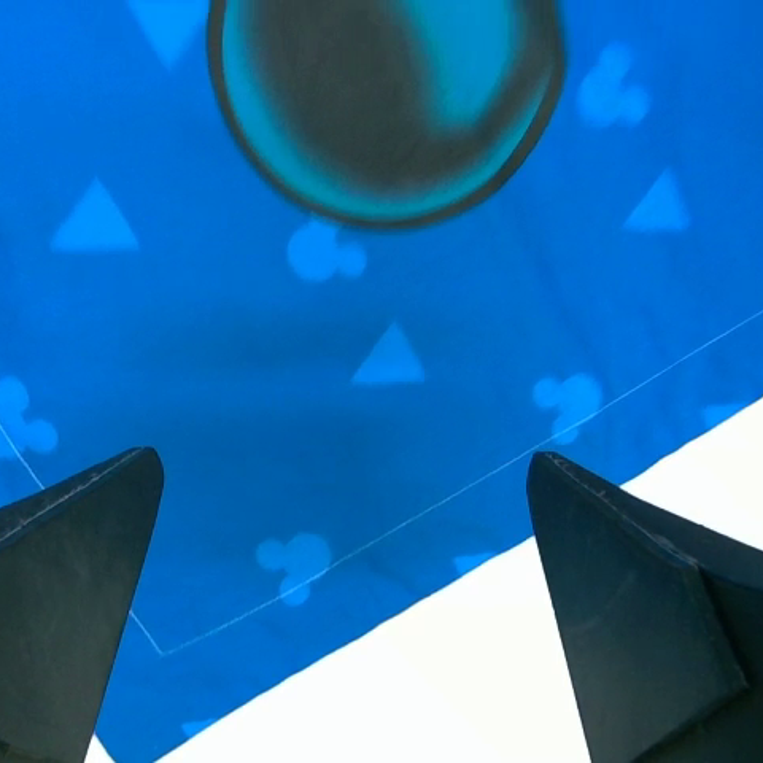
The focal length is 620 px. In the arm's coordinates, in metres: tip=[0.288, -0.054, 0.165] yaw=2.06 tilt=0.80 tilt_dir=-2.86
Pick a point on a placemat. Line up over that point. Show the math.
Placemat: pixel (344, 399)
Spot straight below the gripper: (291, 396)
Error right in the image ~ 0.024 m
Error up in the image ~ -0.002 m
Image right, in the arm's axes = (cos(yaw), sin(yaw)) = (cos(2.06), sin(2.06)) = (-0.470, 0.883)
Image up, in the arm's axes = (-sin(yaw), cos(yaw)) = (-0.883, -0.470)
Move = error right * image right + error up * image up = 0.024 * (-0.470, 0.883) + (-0.002) * (-0.883, -0.470) = (-0.010, 0.022) m
Goal = tip + move = (0.288, -0.054) + (-0.010, 0.022) = (0.278, -0.032) m
Distance to move = sqrt((-0.010)**2 + 0.022**2) = 0.024 m
Already lined up (within 0.02 m)? 0.024 >= 0.02, so no
